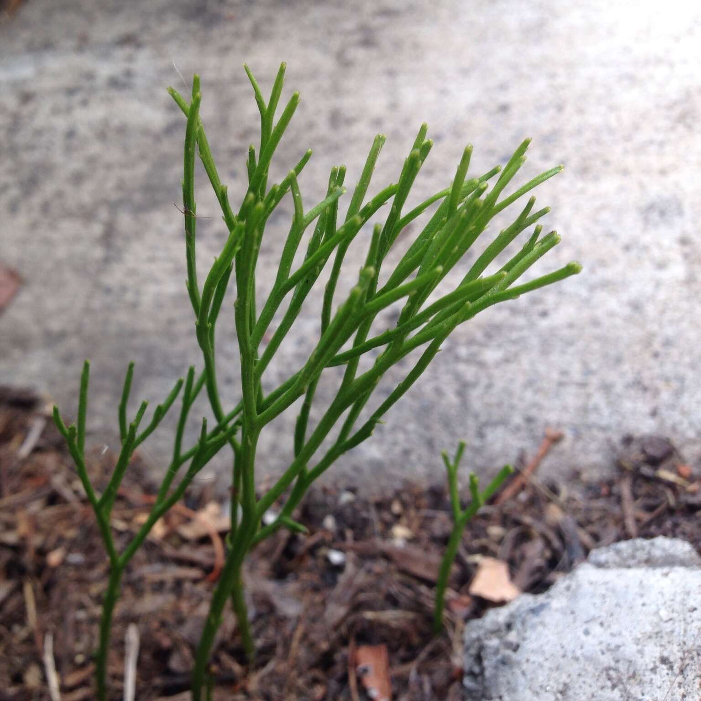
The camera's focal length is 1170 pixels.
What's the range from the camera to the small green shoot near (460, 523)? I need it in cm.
Approximately 30.0 cm.
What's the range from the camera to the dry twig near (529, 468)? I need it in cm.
Approximately 35.5 cm.
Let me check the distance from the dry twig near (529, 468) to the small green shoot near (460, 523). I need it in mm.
Approximately 65 mm.
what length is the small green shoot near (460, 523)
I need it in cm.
Approximately 4.9 cm.
